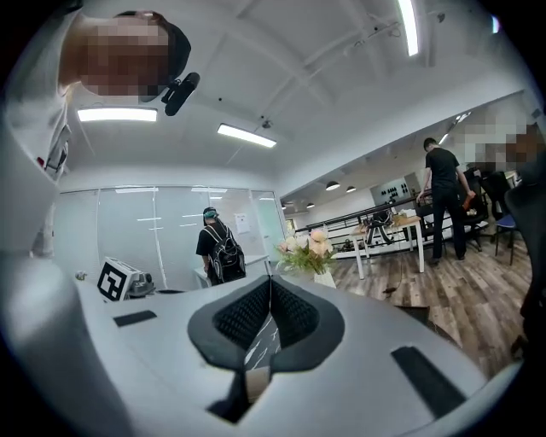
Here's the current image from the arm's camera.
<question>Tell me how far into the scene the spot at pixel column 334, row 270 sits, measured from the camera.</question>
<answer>~2321 mm</answer>
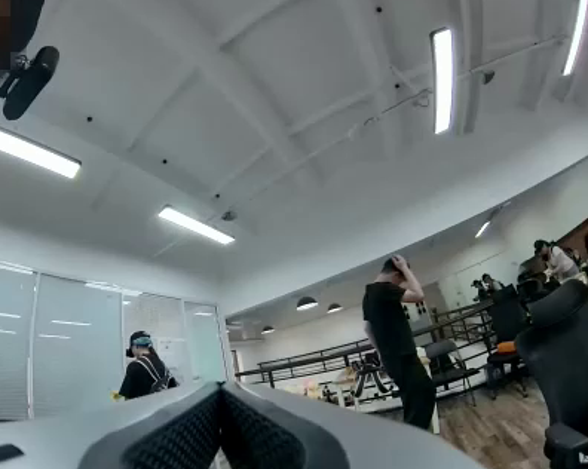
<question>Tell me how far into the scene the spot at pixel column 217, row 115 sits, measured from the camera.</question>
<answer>~2487 mm</answer>
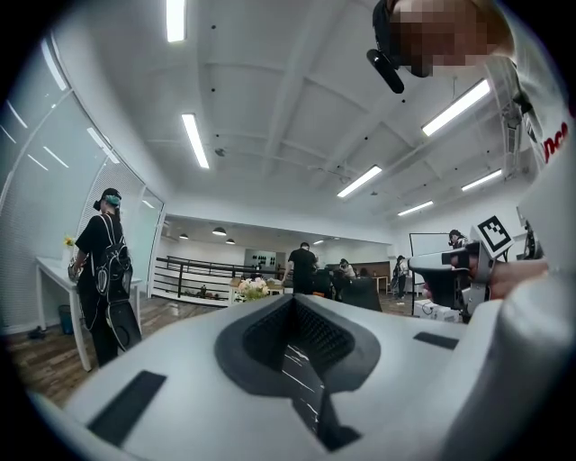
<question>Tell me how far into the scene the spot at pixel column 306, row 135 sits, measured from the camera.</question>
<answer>~2619 mm</answer>
